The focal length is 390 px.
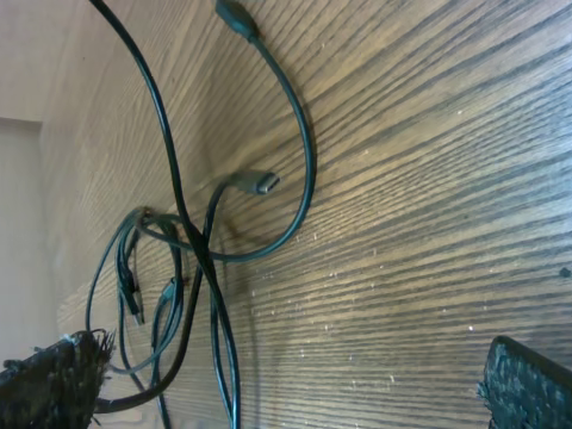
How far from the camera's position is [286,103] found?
199mm

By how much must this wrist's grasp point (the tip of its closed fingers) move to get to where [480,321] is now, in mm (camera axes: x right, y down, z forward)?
(61, 1, 31)

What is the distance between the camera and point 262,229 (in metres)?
0.220

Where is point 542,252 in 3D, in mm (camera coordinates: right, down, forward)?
(76, 11, 110)

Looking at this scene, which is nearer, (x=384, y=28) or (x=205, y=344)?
(x=384, y=28)

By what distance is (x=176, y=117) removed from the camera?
0.302 meters

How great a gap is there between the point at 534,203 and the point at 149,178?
1.021 ft

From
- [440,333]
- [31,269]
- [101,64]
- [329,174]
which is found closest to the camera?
[440,333]

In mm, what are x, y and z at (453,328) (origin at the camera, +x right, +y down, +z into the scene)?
(59, 40, 133)

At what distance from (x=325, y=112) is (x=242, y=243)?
0.321ft

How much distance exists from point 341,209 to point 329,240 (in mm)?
16

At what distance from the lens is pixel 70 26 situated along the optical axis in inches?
22.72

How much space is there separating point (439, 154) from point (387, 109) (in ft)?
0.096

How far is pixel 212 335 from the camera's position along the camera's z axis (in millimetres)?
261

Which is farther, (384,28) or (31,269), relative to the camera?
(31,269)

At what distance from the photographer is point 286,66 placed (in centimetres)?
19.8

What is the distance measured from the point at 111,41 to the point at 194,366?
35.2cm

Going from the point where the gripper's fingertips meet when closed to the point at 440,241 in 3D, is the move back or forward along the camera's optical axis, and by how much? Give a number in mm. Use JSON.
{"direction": "forward", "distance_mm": 41}

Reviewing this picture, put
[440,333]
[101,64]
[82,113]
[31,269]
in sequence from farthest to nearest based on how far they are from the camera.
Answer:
1. [31,269]
2. [82,113]
3. [101,64]
4. [440,333]

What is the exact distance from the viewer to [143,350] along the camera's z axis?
38.1 centimetres

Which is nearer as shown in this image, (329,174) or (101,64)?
(329,174)

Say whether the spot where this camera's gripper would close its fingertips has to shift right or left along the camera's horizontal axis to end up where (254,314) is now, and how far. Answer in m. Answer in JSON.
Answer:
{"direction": "left", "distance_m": 0.022}

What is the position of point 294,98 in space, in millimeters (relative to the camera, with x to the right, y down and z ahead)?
(5, -57, 191)

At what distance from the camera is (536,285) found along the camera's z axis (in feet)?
0.367

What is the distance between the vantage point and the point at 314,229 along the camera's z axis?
0.613ft

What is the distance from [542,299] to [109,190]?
44.2 cm

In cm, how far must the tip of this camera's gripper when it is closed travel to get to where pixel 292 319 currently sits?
10.9
